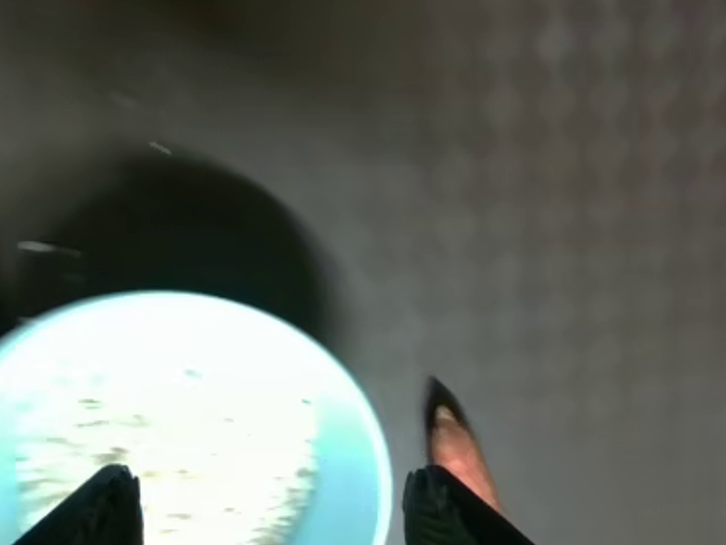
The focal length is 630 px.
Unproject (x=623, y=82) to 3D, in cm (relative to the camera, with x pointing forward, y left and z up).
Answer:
(21.8, -8.3, 6.1)

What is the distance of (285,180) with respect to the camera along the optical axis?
19.6 cm

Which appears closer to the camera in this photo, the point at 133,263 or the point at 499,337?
the point at 133,263

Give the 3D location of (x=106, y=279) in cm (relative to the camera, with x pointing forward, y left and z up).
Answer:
(18.8, 8.0, -0.2)

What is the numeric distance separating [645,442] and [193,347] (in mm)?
174

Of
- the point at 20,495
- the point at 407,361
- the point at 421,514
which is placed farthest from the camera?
the point at 407,361

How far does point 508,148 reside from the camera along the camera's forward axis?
0.698 ft

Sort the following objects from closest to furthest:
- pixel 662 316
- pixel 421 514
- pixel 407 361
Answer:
1. pixel 421 514
2. pixel 407 361
3. pixel 662 316

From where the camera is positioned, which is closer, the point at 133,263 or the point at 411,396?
the point at 133,263

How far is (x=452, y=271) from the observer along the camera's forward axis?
21.7 cm

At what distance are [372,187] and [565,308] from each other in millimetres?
82

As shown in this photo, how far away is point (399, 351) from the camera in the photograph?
21.9 cm

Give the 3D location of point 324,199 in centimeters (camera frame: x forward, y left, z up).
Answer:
(20.1, 1.3, 2.3)

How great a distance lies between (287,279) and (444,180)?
0.196ft

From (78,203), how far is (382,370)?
0.370 feet

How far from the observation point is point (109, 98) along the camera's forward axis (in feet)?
0.582

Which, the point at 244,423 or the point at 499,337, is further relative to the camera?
the point at 499,337

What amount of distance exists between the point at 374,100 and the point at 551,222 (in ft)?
0.241

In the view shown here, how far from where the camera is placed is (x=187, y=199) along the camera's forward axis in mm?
190

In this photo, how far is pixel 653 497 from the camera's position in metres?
0.258

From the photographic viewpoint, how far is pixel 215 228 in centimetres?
19.4

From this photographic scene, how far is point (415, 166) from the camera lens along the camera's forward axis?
0.676 ft

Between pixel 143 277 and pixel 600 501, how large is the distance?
7.45 inches
